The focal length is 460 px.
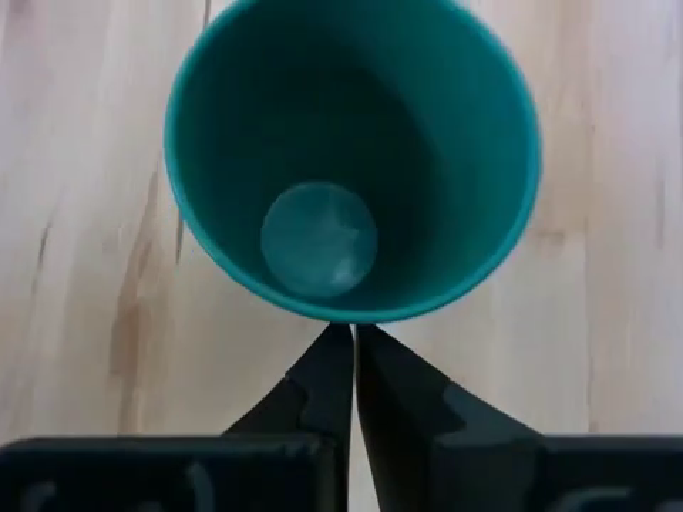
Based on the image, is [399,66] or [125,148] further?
[125,148]

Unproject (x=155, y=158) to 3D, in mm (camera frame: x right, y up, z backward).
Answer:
(-79, 41, -189)

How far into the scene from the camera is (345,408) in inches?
2.58

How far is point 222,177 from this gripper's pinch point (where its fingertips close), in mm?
51

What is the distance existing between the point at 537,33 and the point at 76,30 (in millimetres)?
208

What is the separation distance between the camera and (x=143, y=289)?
0.596 feet

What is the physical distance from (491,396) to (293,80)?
0.15m

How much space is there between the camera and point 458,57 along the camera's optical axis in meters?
0.10

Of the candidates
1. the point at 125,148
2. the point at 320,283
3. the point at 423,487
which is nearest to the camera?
the point at 423,487

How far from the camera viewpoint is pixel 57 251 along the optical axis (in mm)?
179

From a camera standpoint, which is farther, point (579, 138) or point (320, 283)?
point (579, 138)

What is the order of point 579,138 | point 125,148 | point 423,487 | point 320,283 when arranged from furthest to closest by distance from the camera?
point 579,138 > point 125,148 > point 320,283 > point 423,487

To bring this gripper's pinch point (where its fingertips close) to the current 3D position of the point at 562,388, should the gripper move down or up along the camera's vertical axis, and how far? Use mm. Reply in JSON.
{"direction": "down", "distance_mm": 35}

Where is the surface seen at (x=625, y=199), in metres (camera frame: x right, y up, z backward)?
(0.126, 0.025, -0.212)

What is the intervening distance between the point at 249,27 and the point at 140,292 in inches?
5.03

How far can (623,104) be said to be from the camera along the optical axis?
21.9cm

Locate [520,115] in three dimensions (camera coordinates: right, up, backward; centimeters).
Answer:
(3.3, 2.6, -8.8)

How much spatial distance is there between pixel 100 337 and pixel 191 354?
3.7 cm

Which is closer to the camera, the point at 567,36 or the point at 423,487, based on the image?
the point at 423,487

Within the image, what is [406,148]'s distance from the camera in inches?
5.05

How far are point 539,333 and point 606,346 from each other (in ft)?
0.10

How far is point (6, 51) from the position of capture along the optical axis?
18.7 centimetres

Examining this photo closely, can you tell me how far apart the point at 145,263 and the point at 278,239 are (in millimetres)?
59

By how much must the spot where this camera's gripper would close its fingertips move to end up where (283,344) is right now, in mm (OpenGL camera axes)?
(-26, -16, -76)

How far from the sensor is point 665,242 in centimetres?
21.2

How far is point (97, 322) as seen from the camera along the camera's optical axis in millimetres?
178

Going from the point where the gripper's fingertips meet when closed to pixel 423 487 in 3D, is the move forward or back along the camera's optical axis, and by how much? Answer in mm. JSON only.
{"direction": "back", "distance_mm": 49}
